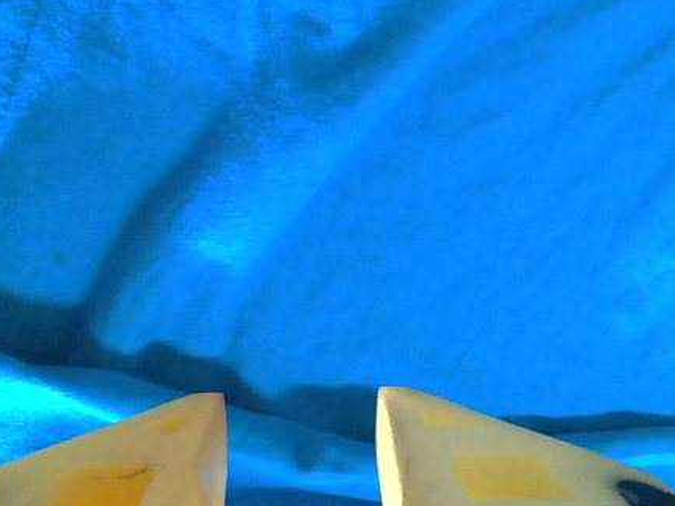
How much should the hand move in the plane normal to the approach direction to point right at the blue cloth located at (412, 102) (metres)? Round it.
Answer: Shift 0.03 metres to the right and 0.02 metres up.
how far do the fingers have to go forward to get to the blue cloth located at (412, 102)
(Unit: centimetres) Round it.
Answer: Something like 9 centimetres.
